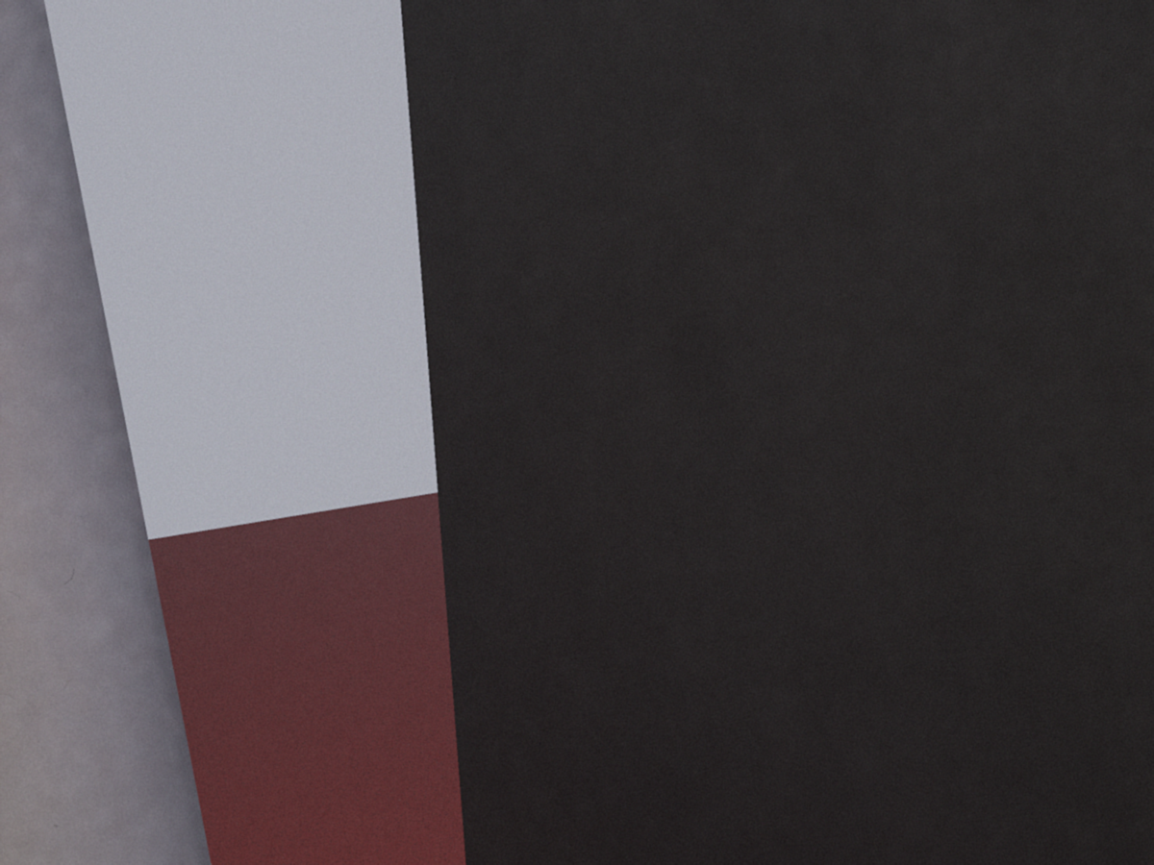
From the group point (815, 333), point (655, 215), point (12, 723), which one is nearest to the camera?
point (12, 723)

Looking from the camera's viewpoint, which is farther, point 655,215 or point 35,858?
point 655,215

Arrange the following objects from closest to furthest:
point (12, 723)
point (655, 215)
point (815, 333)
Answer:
point (12, 723) → point (815, 333) → point (655, 215)

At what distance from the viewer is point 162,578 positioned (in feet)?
15.67

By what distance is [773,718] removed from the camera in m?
0.74

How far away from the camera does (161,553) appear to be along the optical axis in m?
5.04

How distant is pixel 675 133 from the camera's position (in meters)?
0.74

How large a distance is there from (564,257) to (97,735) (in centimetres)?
47.3

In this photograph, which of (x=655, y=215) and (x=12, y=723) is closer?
(x=12, y=723)

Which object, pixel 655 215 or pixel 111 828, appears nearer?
pixel 111 828

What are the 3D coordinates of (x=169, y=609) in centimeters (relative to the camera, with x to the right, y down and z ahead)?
(-93.1, 40.5, 447.5)

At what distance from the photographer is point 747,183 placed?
2.310 feet

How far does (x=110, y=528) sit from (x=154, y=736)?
0.147 ft

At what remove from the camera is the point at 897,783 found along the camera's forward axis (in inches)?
26.45

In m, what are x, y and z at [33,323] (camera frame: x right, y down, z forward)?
(-0.109, -0.022, 0.392)

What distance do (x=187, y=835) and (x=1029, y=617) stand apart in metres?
0.29

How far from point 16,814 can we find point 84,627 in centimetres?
4.0

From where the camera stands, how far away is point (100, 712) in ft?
1.31

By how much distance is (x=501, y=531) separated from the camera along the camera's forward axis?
942 millimetres

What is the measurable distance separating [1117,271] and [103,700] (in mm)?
301

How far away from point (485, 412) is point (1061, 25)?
0.44 metres

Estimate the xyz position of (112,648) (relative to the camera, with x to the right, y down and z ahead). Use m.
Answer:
(-0.095, 0.044, 0.401)

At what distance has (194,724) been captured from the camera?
365.1 centimetres
